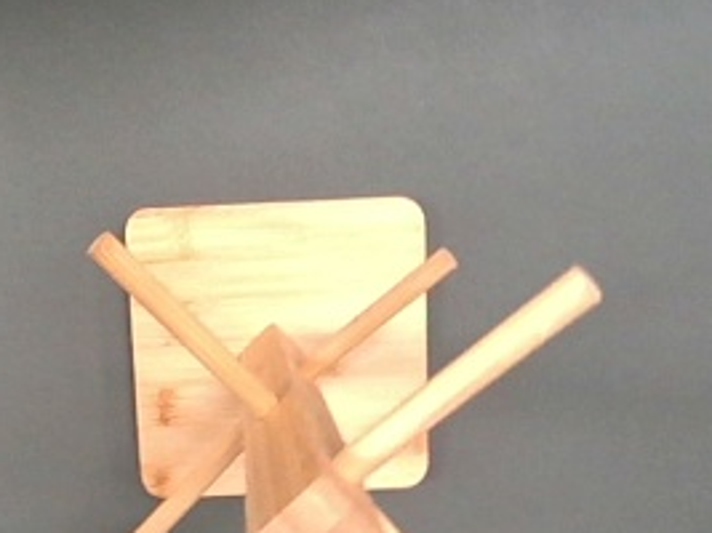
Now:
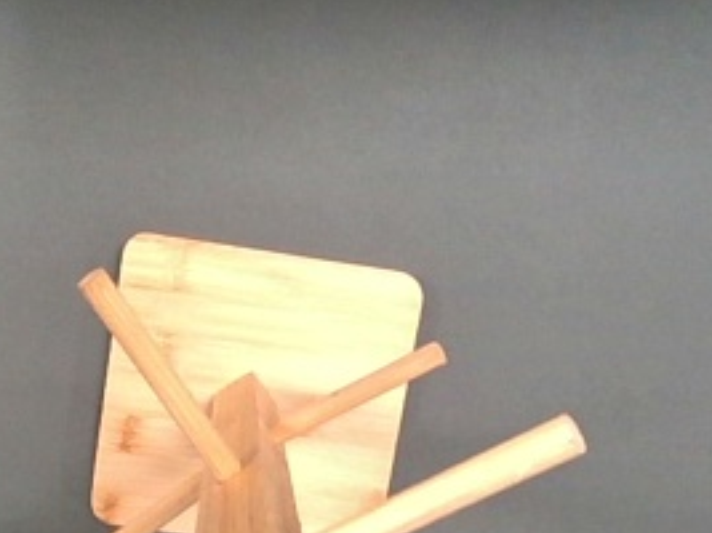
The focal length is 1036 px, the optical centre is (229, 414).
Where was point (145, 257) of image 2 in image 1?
[148, 232]
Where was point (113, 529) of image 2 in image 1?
[167, 496]
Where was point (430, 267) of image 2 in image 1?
[426, 188]
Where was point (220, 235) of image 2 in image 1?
[215, 197]
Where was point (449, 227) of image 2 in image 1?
[437, 144]
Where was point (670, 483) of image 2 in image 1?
[704, 353]
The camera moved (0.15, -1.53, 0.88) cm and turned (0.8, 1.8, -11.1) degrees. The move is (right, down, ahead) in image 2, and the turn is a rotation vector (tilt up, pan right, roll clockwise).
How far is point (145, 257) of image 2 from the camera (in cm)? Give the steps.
In image 1: (148, 232)
Lens distortion: small
Without the rotation = (148, 232) rotated by (-0.8, -1.8, 11.1) degrees = (151, 231)
Shift in y = 231 − 257 = -26 px
Pixels from centre = 231 − 414 = -183 px
Depth = (focal length × move down − pixels from centre × move ahead) ÷ shift = (1036 × (-1.53) − (-183) × 0.88) ÷ (-26) = (-1585.08 − (-161.04)) ÷ (-26) = -1424.04 ÷ (-26) = 54.8 cm
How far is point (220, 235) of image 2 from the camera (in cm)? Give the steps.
In image 1: (215, 197)
Lens distortion: small
Without the rotation = (215, 197) rotated by (-0.8, -1.8, 11.1) degrees = (223, 210)
Shift in y = 210 − 235 = -25 px
Pixels from centre = 210 − 414 = -204 px
Depth = (focal length × move down − pixels from centre × move ahead) ÷ shift = (1036 × (-1.53) − (-204) × 0.88) ÷ (-25) = (-1585.08 − (-179.52)) ÷ (-25) = -1405.56 ÷ (-25) = 56.2 cm
